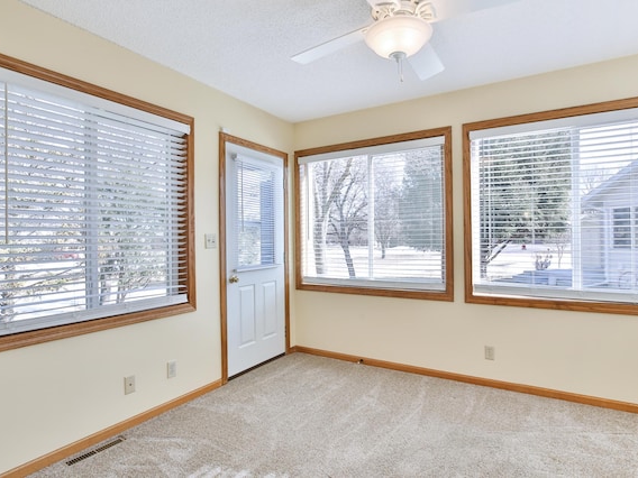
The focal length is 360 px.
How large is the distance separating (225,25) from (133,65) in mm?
805

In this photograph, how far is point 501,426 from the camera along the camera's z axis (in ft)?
7.75

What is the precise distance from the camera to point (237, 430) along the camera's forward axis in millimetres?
2417

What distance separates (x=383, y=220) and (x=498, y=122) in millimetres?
1299

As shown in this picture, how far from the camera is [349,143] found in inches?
146

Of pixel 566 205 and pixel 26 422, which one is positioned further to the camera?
pixel 566 205

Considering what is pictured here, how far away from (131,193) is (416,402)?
101 inches

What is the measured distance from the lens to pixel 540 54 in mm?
2490

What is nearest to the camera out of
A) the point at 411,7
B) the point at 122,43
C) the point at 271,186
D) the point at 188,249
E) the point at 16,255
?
the point at 411,7

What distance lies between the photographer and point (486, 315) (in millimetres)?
3015

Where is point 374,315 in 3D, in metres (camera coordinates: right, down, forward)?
(0.55, 0.76, 3.57)

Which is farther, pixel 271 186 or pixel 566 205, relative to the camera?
pixel 271 186

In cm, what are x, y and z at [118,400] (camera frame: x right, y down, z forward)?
(-131, 106, 243)

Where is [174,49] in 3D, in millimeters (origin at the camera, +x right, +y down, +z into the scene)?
(-969, -1275, 2487)

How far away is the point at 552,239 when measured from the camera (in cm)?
279

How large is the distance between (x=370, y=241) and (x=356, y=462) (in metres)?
2.05

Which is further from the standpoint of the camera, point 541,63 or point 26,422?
point 541,63

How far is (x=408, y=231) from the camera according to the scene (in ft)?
11.3

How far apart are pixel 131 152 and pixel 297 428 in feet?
7.17

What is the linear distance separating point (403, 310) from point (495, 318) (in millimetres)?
797

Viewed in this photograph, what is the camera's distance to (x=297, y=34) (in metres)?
2.26

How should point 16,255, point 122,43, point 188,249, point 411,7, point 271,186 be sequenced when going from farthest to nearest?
1. point 271,186
2. point 188,249
3. point 122,43
4. point 16,255
5. point 411,7

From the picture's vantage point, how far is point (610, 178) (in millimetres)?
2606
